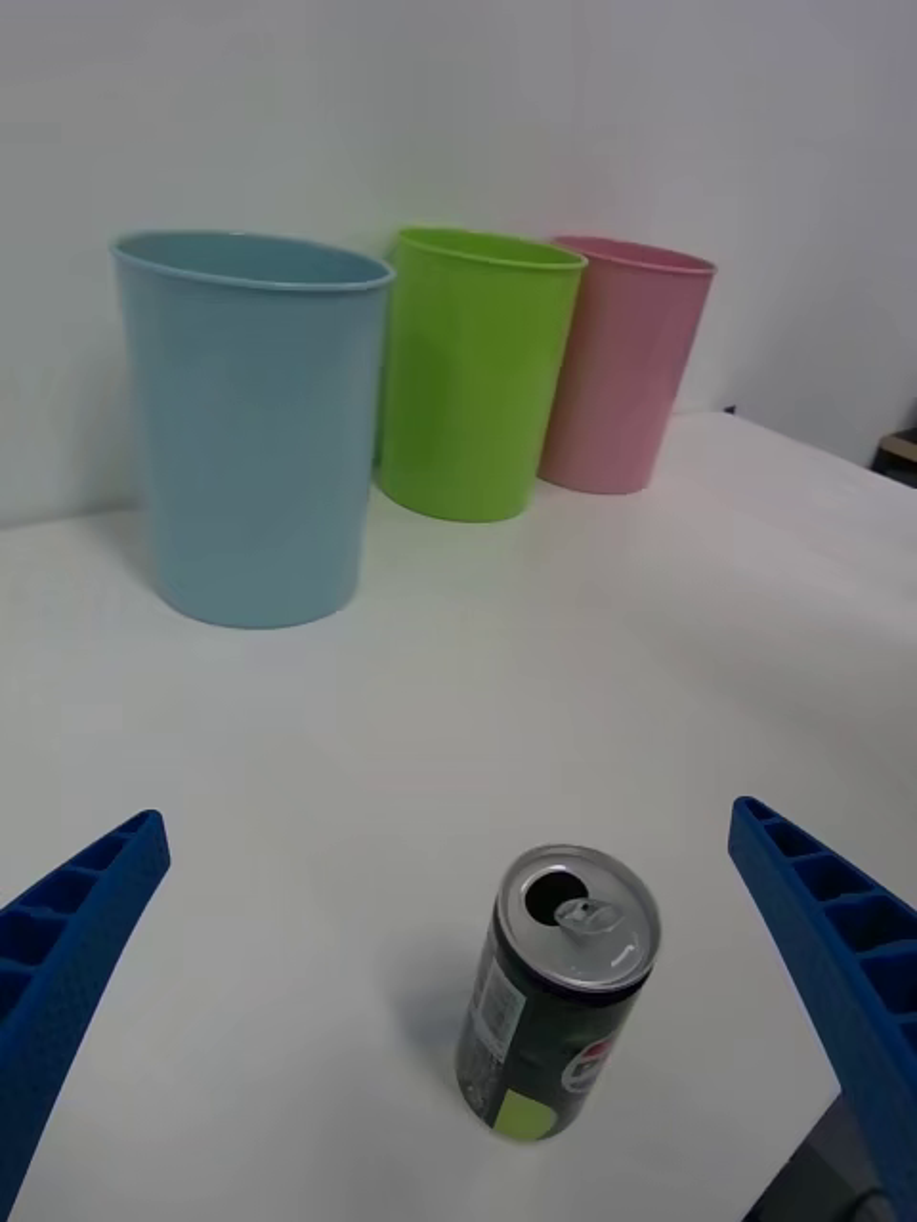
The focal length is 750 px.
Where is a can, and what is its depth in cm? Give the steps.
Pixel: (556, 993)
Edge pixels: (477, 975), (627, 1014)
Apparent size = √((627 − 477)² + (1014 − 975)²) = 155 px
Actual size ≈ 4.9 cm
Distance = focal length × actual size / apparent size = 750 × 4.9 / 155 = 23.7 cm
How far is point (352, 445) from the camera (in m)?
0.47
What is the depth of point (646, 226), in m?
0.83
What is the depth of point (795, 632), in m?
0.60
